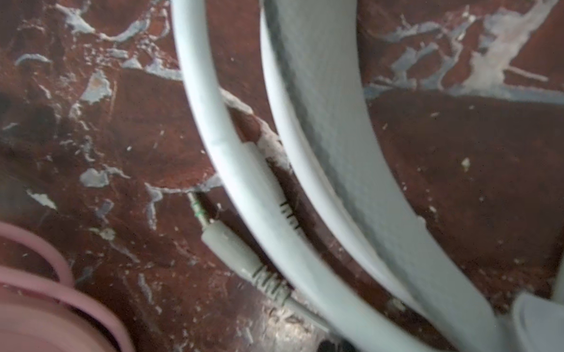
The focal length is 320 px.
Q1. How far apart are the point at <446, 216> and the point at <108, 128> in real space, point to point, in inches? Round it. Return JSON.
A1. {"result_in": 5}

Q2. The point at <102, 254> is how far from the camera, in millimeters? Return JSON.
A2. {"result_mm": 138}

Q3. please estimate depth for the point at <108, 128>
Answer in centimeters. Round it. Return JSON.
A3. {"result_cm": 13}

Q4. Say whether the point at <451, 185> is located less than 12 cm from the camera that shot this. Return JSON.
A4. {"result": true}

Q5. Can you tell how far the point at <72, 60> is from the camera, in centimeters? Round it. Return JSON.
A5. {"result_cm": 14}

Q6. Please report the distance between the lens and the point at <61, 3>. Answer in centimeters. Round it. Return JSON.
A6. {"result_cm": 14}

